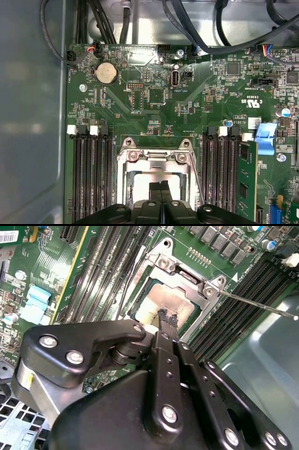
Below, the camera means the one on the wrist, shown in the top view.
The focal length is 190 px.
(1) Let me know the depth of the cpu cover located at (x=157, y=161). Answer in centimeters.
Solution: That's 17.4 cm.
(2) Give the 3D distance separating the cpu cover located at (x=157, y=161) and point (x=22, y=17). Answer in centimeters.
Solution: About 15.2 cm apart.
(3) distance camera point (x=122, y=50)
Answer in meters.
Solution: Approximately 0.182 m.
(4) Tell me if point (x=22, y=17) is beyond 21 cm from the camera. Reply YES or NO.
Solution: NO.
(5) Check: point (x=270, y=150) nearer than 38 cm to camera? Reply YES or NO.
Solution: YES.
